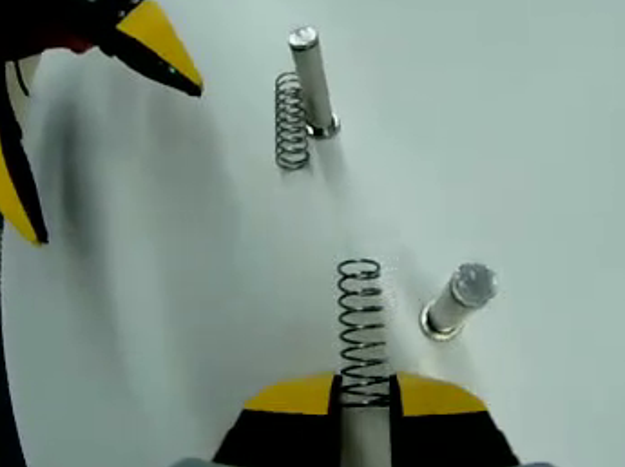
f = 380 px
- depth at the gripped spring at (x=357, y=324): 14.1 centimeters.
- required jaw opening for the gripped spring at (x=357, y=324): 1.8 centimeters.
